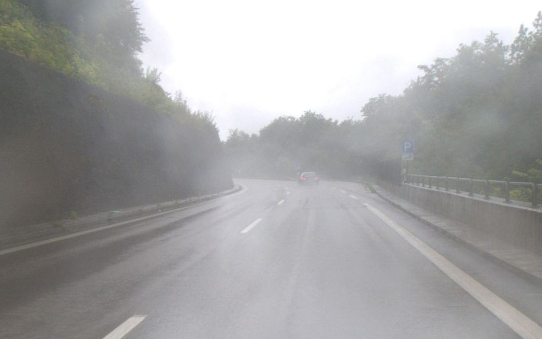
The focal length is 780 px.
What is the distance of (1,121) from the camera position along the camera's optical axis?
20833mm

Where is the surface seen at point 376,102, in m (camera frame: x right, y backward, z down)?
(5.20, -38.35, -3.16)

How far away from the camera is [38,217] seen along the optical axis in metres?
21.0

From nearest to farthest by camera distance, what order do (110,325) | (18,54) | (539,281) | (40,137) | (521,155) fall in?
1. (110,325)
2. (539,281)
3. (40,137)
4. (18,54)
5. (521,155)

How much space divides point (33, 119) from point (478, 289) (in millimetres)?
16490

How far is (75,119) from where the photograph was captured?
90.9 ft

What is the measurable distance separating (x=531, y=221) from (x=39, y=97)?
1615cm

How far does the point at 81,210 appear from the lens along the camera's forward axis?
25.1 meters

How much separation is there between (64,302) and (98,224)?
14.3m

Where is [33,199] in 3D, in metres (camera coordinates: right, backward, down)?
(-6.21, -21.11, 0.74)

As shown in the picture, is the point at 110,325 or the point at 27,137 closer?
the point at 110,325

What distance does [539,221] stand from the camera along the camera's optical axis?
1283 centimetres

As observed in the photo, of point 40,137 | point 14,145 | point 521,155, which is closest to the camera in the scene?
point 14,145

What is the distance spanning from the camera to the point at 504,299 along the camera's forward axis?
914 cm

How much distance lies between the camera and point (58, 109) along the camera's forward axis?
25.9m

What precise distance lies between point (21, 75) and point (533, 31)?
58.0ft

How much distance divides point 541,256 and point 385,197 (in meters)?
25.9

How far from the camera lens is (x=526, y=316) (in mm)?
8144

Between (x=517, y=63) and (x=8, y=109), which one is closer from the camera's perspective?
(x=8, y=109)

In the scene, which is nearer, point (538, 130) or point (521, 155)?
point (538, 130)

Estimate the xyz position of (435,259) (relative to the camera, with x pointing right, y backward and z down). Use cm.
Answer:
(810, -3786, 422)

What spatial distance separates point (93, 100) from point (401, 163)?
50.5 ft

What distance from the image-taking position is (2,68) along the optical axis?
72.9ft
